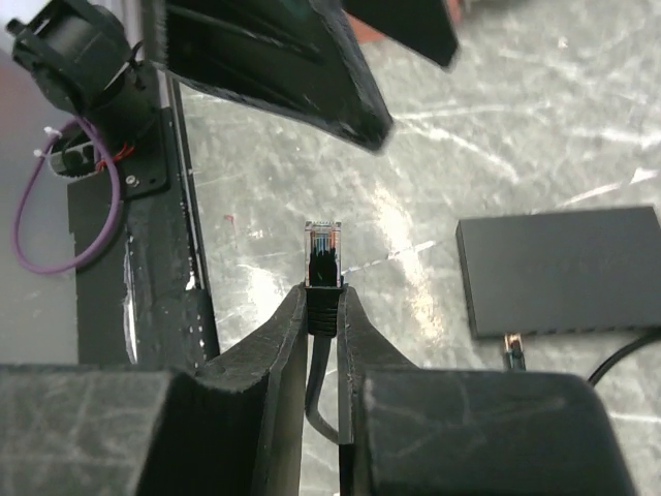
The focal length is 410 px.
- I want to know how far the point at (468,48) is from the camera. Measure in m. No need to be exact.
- It's roughly 0.46 m from the lens.
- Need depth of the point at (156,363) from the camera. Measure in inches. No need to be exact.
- Its depth is about 14 in.
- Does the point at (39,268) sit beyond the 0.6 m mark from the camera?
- Nope.
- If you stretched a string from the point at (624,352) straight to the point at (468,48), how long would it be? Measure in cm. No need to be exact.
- It comes to 35 cm.
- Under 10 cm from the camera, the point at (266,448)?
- Yep.
